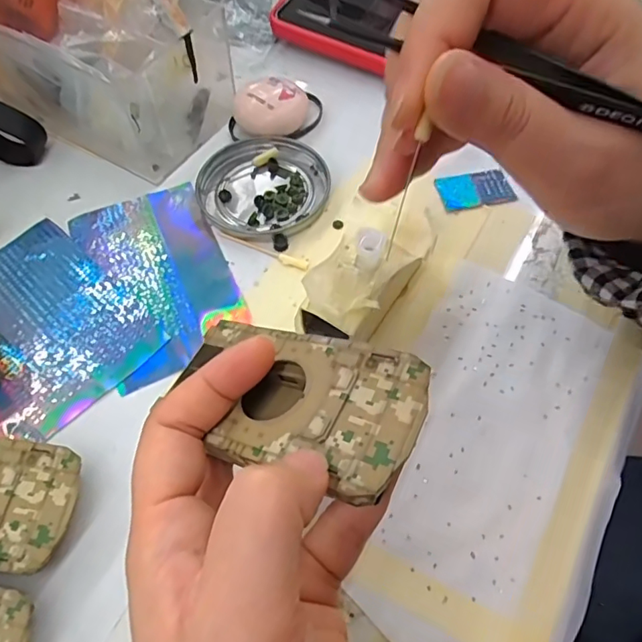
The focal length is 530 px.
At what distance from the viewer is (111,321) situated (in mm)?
282

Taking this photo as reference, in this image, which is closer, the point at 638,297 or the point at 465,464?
the point at 638,297

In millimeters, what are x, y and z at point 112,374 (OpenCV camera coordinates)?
(-105, 27, 267)

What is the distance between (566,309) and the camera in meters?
0.280

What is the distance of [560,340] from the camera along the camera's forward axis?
27.2 cm

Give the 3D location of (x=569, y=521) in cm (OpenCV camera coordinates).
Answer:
(10.6, 8.6, 22.7)

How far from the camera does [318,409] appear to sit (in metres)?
0.167

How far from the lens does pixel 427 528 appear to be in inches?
8.96

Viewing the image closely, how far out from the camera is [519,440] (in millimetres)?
245

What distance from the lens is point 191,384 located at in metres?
0.171

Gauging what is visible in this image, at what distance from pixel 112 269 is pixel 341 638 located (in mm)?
224

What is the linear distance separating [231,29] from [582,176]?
1.095 feet

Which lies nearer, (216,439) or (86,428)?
(216,439)

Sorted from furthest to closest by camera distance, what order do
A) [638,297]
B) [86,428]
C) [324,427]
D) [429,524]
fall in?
1. [86,428]
2. [429,524]
3. [638,297]
4. [324,427]

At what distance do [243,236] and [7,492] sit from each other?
17.2 cm

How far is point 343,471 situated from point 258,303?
151 mm

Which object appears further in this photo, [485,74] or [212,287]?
[212,287]

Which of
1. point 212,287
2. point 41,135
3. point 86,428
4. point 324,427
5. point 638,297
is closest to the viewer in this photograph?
point 324,427

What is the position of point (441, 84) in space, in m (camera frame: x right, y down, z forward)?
(0.031, -0.060, 0.135)

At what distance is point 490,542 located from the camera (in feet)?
0.733

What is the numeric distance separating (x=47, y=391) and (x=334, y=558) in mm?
173

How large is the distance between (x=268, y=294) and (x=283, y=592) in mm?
194

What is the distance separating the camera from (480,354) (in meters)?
0.269
